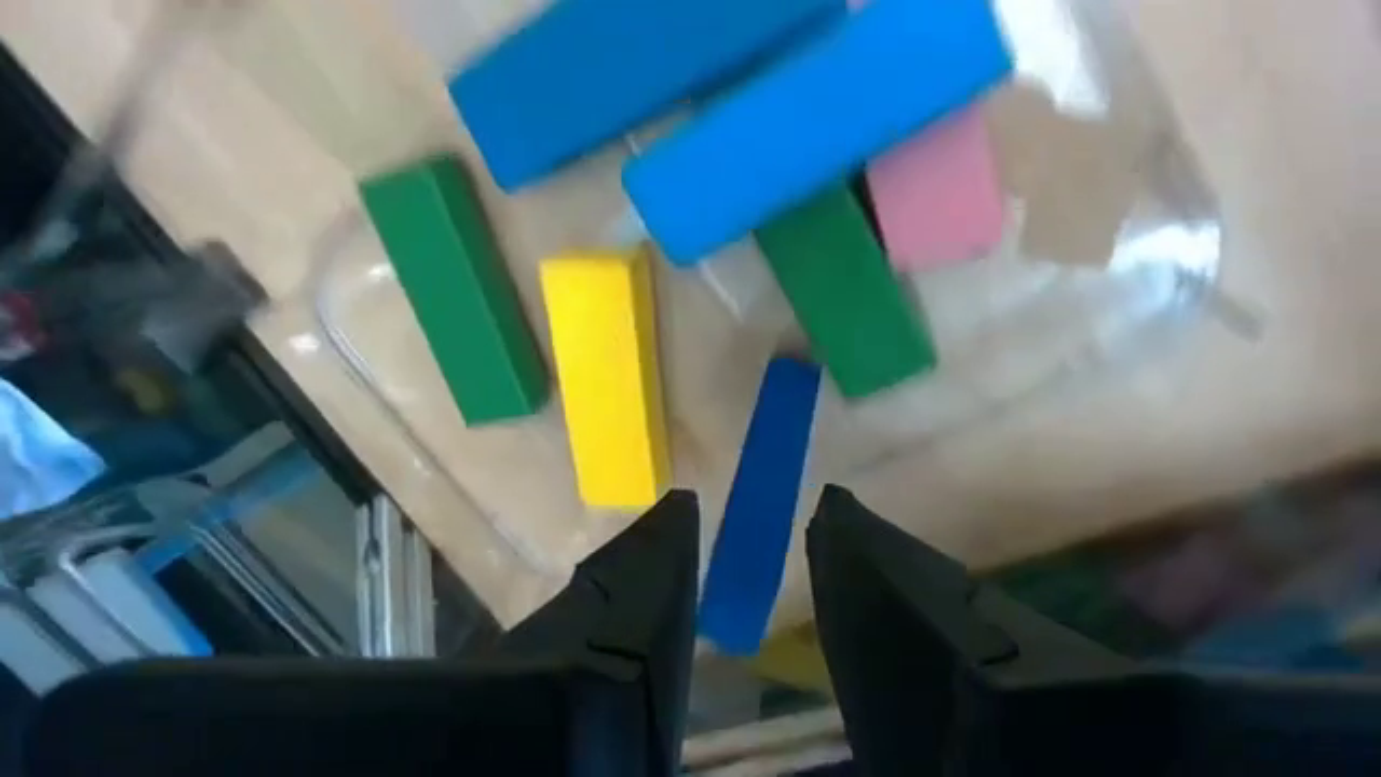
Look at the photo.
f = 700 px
Suppose a lens blur is added that grows stronger with distance from the camera. Which of the blue block seen at <913, 57> or the green block seen at <424, 208> would be more blurred?
(a) the green block (b) the blue block
a
Which sits closer to the frame's left border: the pink bar or the green block seen at <424, 208>?
(a) the green block (b) the pink bar
a
A gripper starting at the camera moves straight at a fixed speed. Which of the blue block seen at <913, 57> or the green block seen at <424, 208> takes less time to reach?
(a) the green block (b) the blue block
b
Facing the camera, which way do I nudge the pink bar so it gets nearer the green block seen at <424, 208>, my right or left?
(a) left (b) right
b
Which way should the blue block seen at <913, 57> slide to reach the farther side edge of the photo, left or right?
(a) right (b) left
b
